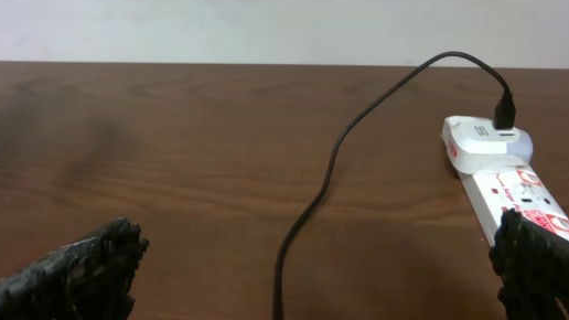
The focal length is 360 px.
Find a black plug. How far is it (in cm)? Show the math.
Location: (504, 115)
Opposite edges: (502, 129), (508, 92)
Size in pixels = √((508 − 502)² + (129 − 92)²) = 37 px
Physical size ≈ 3.4 cm
Distance from the camera = focal length × physical size / size in pixels = 360 × 3.4 / 37 = 33.1 cm
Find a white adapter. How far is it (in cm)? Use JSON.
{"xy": [490, 153], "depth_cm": 31.9}
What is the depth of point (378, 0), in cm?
56.0
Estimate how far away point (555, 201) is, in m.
0.329
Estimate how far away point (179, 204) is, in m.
0.340
